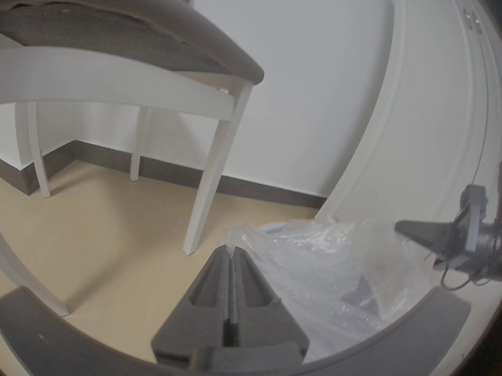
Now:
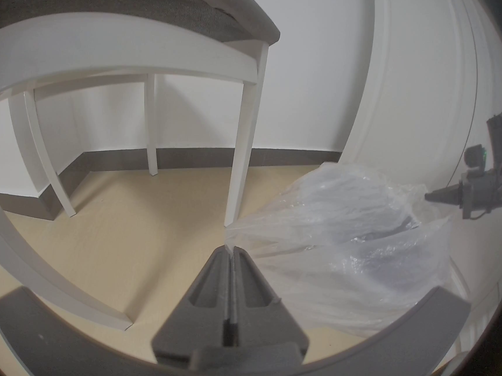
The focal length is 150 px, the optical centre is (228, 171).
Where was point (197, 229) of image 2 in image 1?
[154, 246]
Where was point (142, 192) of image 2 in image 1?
[116, 194]
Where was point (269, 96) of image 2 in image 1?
[262, 130]
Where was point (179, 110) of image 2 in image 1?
[172, 125]
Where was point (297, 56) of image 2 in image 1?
[298, 97]
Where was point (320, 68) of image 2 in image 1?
[320, 112]
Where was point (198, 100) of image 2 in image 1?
[191, 120]
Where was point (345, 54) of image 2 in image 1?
[349, 102]
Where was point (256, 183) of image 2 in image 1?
[230, 213]
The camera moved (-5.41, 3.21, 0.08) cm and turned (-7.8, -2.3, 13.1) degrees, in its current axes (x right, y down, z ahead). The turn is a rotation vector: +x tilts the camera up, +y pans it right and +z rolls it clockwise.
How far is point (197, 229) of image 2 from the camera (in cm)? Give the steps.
In image 1: (154, 246)
Lens distortion: too large to triangulate
Depth ≈ 38.0 cm
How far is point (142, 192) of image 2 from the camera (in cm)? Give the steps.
In image 1: (116, 194)
Lens distortion: too large to triangulate
Depth ≈ 46.8 cm
